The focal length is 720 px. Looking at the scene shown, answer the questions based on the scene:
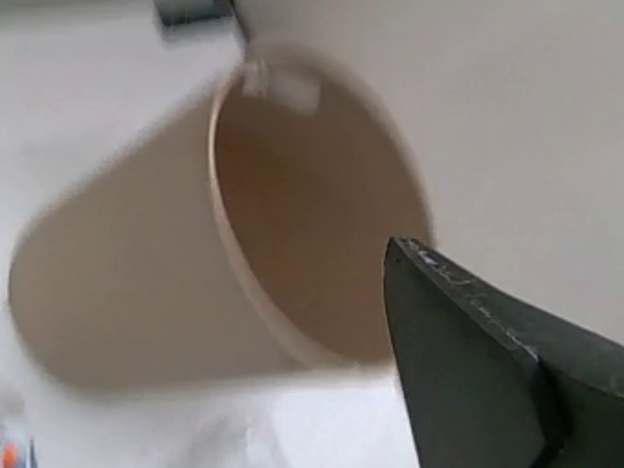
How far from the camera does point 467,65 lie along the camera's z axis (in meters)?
0.745

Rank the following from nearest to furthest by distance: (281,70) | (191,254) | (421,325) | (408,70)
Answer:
(421,325) < (191,254) < (281,70) < (408,70)

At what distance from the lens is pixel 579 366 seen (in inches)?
3.41

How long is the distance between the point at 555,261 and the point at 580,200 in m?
0.069

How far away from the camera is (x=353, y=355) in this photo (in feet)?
1.308

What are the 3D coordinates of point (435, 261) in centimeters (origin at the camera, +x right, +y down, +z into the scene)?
(2.1, 0.4, 12.9)

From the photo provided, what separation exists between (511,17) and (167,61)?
0.332m

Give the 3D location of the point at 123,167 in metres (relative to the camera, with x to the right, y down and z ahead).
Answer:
(-0.107, -0.037, 0.398)

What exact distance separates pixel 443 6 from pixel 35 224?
468mm

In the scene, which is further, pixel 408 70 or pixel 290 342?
pixel 408 70

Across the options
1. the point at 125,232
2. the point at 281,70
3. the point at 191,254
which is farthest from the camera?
the point at 281,70

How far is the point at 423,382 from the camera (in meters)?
0.128

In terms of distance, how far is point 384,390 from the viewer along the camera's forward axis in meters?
0.788

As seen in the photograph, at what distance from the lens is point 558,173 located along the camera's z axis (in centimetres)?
73.2

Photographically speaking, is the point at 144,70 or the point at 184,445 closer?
the point at 184,445

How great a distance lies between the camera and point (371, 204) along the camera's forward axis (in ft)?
1.636

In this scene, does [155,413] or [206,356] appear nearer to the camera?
[206,356]

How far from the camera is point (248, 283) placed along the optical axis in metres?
0.339

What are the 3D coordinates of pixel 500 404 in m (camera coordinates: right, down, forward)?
(0.023, 0.021, 0.095)

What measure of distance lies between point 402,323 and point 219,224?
0.207 m

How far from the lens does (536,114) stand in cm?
72.5

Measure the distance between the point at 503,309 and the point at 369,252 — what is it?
1.246ft

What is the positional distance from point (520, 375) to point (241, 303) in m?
0.269
